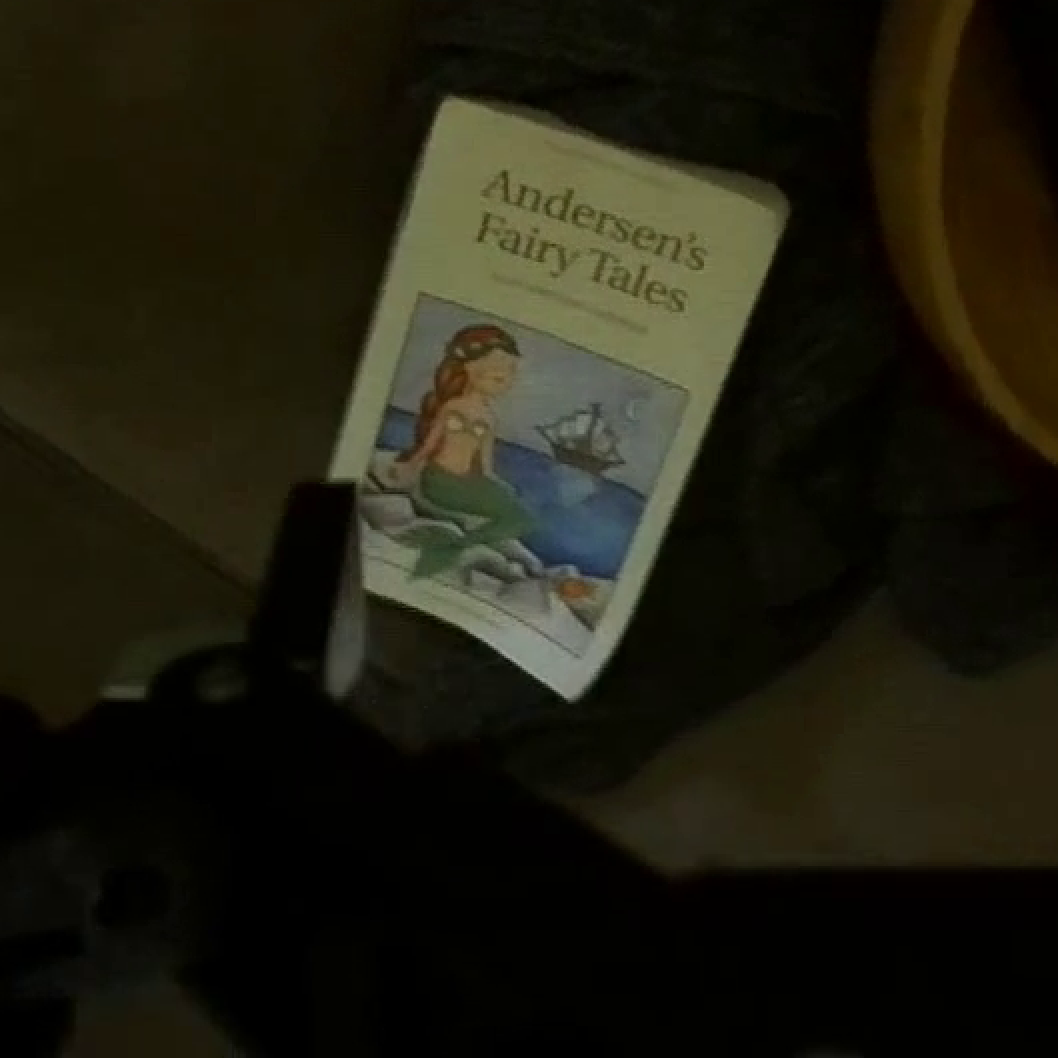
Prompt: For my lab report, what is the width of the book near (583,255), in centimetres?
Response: 12.6

